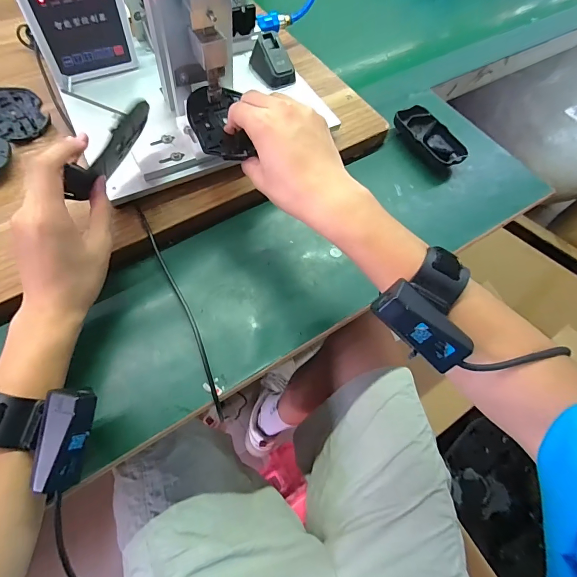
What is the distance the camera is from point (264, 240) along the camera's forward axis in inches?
16.93

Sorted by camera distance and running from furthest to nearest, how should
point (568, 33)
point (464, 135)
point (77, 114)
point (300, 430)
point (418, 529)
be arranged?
point (568, 33) → point (300, 430) → point (464, 135) → point (418, 529) → point (77, 114)

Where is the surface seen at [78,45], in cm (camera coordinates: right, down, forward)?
(-25.4, -29.4, 40.0)

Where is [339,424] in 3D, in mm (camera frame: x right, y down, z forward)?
(73, 197, 547)

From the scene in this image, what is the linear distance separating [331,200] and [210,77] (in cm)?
19.3

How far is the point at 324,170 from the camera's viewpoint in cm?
29.1

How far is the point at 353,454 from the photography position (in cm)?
51.3

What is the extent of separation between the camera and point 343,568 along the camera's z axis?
0.43 metres

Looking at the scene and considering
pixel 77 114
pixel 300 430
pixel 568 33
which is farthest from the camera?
pixel 568 33

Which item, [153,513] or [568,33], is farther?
[568,33]

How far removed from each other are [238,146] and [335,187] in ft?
0.41

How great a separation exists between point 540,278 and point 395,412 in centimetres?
81.5

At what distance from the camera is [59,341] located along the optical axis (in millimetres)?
288

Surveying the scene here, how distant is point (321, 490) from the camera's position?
20.95 inches

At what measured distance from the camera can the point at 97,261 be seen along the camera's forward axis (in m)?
0.30

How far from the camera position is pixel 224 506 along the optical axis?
456 millimetres

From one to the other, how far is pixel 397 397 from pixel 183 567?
0.33 metres

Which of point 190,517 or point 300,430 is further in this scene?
point 300,430

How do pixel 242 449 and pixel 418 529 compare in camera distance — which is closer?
pixel 418 529

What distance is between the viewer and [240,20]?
1.525 ft

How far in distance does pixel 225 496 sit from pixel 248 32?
0.62 metres

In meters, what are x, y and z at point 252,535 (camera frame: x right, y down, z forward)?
(-0.045, 0.291, 0.439)

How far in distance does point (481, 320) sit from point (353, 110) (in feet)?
1.14
